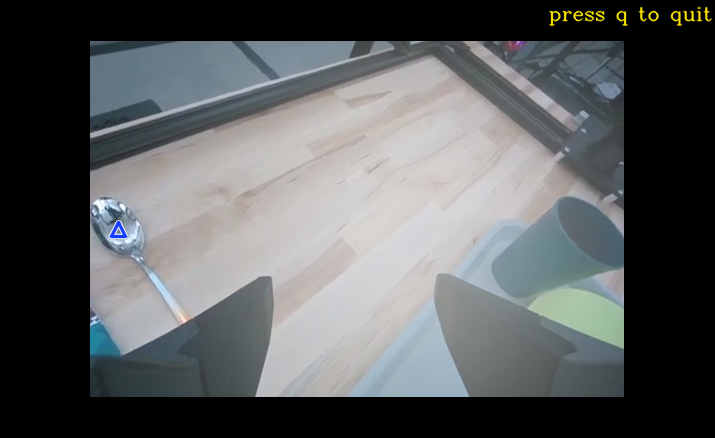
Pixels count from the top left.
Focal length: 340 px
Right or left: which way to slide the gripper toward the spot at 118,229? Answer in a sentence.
Compared with the jaws, the spot at 118,229 is off to the left.

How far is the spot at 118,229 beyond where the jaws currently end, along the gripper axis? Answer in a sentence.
Depth-wise, along the approach, the spot at 118,229 lies in front of the fingers by 16.4 cm.

